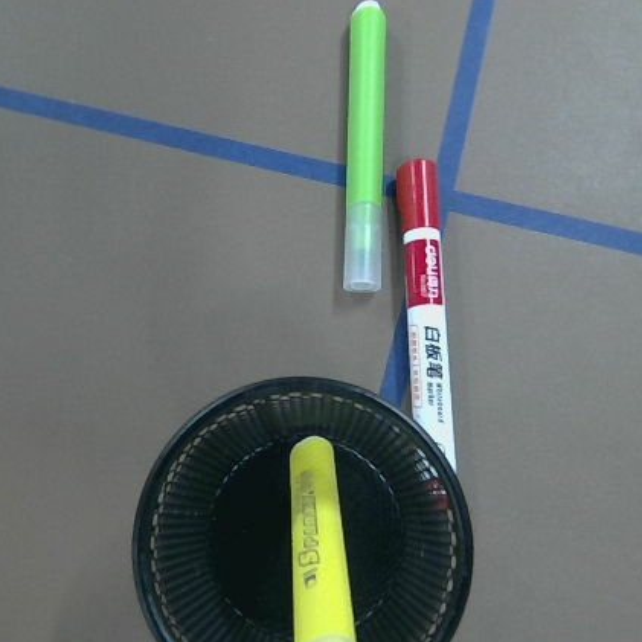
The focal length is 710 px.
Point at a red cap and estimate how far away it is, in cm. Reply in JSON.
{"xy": [417, 174], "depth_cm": 29.6}
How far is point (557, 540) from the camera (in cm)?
27.7
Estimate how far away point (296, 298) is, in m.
0.302
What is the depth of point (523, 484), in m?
0.282
